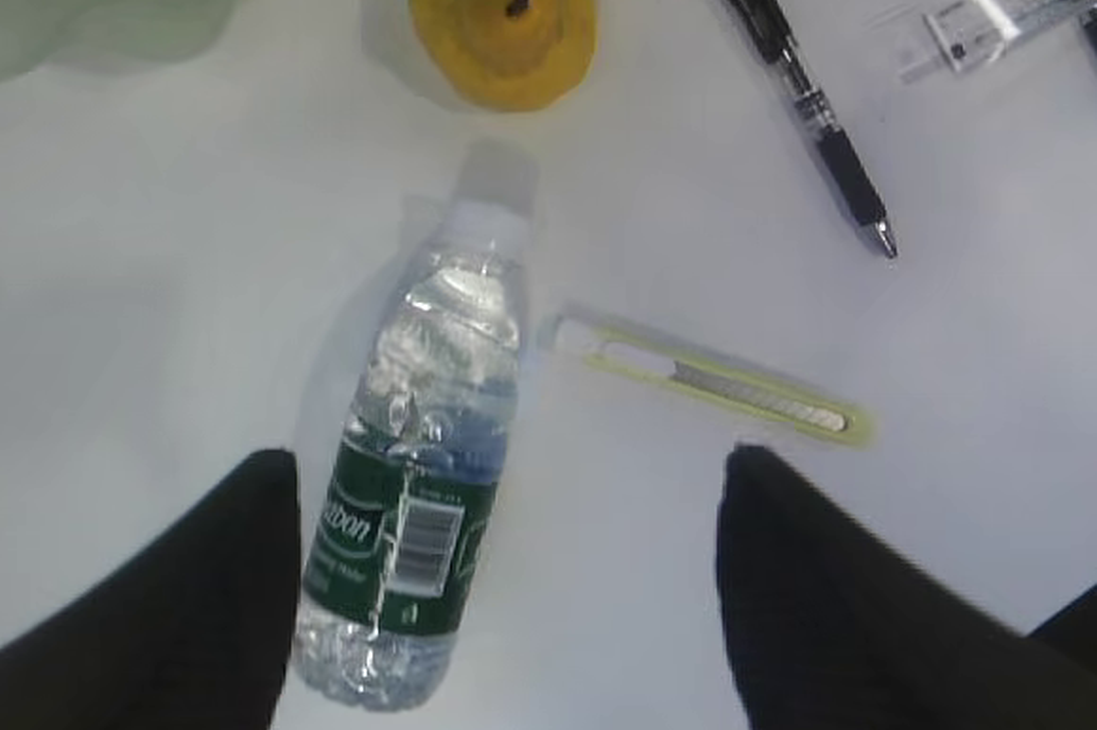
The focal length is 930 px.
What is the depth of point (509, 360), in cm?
34.8
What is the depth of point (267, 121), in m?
0.380
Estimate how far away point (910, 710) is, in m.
0.070
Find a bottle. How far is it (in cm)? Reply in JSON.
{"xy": [415, 488], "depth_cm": 32.0}
